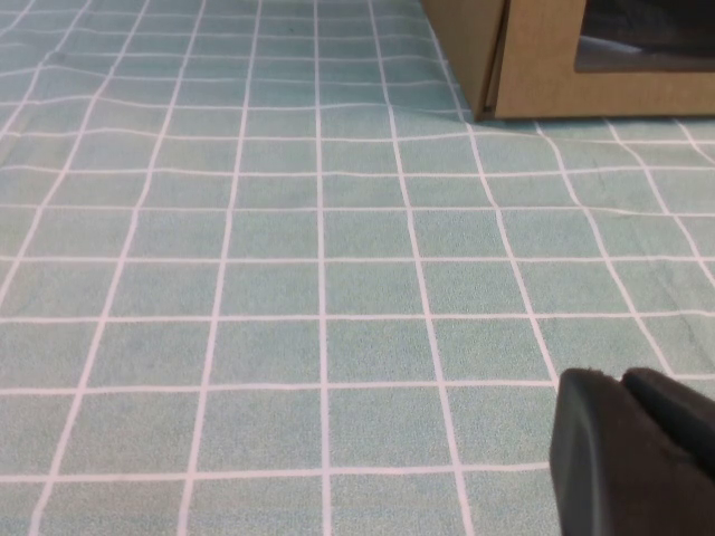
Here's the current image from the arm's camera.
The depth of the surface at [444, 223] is fourteen inches.
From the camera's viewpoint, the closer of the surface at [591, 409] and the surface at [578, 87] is the surface at [591, 409].
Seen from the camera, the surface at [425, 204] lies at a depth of fifteen inches.
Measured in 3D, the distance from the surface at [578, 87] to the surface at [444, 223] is six inches.
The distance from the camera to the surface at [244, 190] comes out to fifteen inches.
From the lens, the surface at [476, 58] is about seventeen inches away.
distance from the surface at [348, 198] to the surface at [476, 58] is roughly six inches
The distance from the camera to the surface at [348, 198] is fifteen inches.
